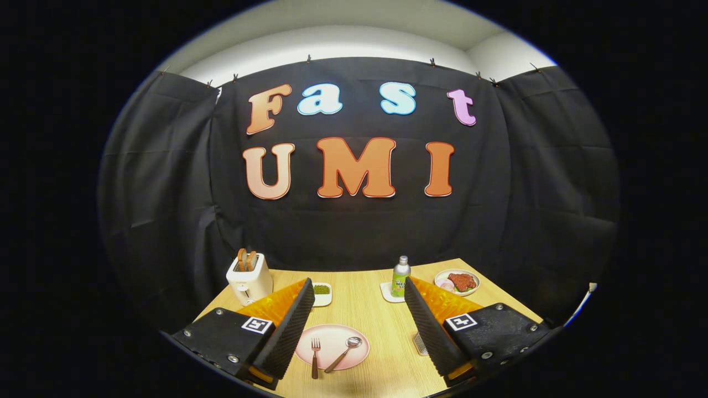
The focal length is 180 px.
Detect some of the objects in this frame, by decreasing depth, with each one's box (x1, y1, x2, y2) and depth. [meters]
1. orange letter: [425, 142, 455, 197]; 0.772 m
2. orange letter: [316, 138, 396, 198]; 0.769 m
3. orange letter: [243, 143, 295, 200]; 0.757 m
4. pink letter: [447, 89, 476, 126]; 0.711 m
5. light blue letter: [379, 82, 415, 115]; 0.707 m
6. light blue letter: [297, 83, 343, 116]; 0.697 m
7. orange letter: [246, 84, 291, 135]; 0.692 m
8. red meat: [447, 274, 476, 292]; 0.555 m
9. white oval plate: [313, 282, 333, 307]; 0.542 m
10. green bottle: [391, 256, 410, 297]; 0.533 m
11. white toaster: [226, 253, 273, 306]; 0.428 m

